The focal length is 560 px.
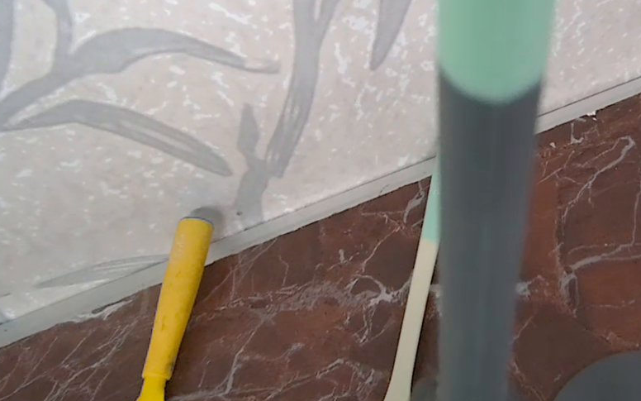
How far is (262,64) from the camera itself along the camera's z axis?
398 mm

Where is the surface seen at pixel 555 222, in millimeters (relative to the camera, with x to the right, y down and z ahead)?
(171, 17, 388)

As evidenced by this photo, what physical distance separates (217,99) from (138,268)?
155 millimetres

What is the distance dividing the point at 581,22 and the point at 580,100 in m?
0.068

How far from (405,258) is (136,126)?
0.667 ft

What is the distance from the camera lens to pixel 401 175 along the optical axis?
46.5cm

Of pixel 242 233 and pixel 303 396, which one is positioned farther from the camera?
pixel 242 233

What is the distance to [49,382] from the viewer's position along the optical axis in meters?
0.465

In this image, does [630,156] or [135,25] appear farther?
[630,156]

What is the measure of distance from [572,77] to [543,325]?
8.07 inches

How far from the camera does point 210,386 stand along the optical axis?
41.9 cm

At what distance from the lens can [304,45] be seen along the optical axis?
39.0cm

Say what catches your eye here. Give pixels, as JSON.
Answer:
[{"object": "skimmer", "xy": [484, 189]}]

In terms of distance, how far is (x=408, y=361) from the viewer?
364mm

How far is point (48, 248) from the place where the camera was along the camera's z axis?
48.8 centimetres

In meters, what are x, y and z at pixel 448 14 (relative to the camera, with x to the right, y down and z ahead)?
(0.010, -0.014, 0.042)

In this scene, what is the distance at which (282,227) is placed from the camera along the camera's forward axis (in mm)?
472
